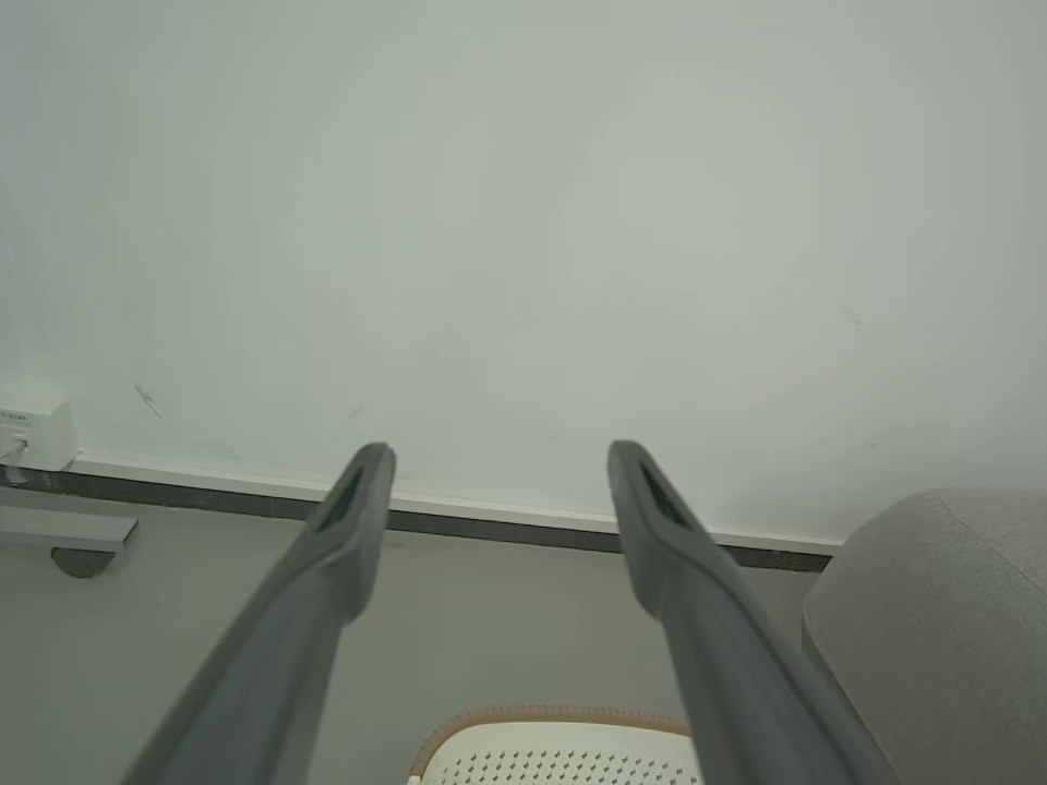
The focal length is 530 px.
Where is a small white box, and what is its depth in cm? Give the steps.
Location: (24, 415)
Edges: (21, 390), (36, 468)
Span in the image = sqrt((36 - 21)^2 + (468 - 390)^2) = 79 px
Actual span: about 10.3 cm
Depth = focal length * actual span / span in the image = 530 * 10.3 / 79 = 69.1 cm
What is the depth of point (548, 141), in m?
0.57
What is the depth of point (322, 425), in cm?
72.5
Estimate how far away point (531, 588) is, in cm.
77.3
